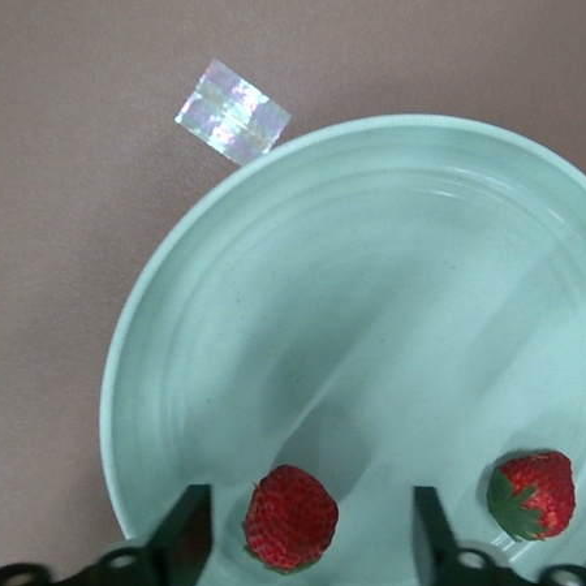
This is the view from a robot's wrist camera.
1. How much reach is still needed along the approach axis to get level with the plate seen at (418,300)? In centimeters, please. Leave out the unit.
2.4
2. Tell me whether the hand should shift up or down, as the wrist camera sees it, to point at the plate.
up
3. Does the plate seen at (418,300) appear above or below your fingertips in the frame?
above
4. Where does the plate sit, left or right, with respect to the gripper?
right
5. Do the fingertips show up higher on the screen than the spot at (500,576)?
yes
